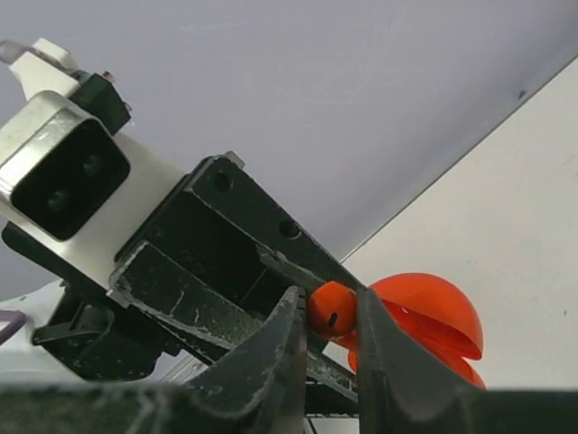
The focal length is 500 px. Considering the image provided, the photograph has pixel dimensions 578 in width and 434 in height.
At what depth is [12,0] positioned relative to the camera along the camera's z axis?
554 mm

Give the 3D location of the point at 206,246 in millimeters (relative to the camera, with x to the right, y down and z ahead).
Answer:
(-34, 13, 212)

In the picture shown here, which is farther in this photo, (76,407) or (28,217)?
(28,217)

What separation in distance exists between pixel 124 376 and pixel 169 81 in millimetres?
405

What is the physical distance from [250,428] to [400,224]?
649mm

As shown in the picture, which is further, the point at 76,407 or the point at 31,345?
the point at 31,345

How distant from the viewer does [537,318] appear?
454 millimetres

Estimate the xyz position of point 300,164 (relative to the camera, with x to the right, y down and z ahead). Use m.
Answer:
(0.018, -0.074, 0.721)

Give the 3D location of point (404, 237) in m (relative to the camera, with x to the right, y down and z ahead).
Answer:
(0.154, 0.028, 0.654)

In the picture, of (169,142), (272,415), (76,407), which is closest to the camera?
(76,407)

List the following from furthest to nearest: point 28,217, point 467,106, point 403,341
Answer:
point 467,106
point 28,217
point 403,341

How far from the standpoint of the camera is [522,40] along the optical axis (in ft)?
2.433

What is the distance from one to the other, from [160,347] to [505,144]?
1.746 ft

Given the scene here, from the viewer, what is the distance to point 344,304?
0.141m

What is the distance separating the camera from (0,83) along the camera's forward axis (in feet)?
1.913

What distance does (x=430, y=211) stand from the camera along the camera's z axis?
65.9 centimetres

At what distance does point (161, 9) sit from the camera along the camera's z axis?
23.45 inches

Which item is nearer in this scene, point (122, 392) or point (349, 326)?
point (122, 392)

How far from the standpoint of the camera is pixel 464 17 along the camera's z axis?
2.301ft

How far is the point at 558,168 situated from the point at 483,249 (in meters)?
0.134

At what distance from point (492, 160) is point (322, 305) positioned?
1.904 feet

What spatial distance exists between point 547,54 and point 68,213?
31.21 inches

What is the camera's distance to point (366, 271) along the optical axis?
659 millimetres
